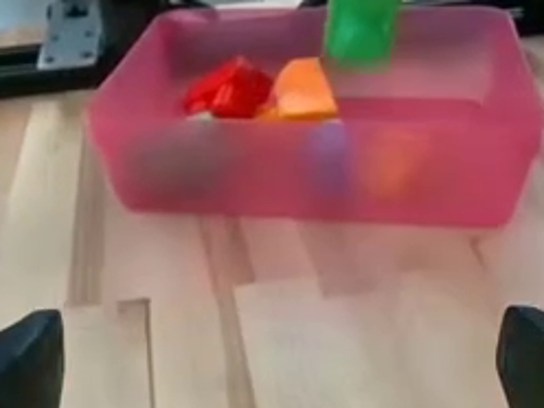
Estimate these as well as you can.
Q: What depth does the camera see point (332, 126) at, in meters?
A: 0.376 meters.
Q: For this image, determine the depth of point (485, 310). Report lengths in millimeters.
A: 350 millimeters.
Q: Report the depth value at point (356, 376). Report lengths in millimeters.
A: 317 millimeters.
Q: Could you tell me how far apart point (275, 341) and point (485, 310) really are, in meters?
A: 0.103 meters.
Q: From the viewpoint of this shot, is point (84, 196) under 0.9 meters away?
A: Yes.
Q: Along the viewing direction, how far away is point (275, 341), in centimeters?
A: 33.7 centimeters.
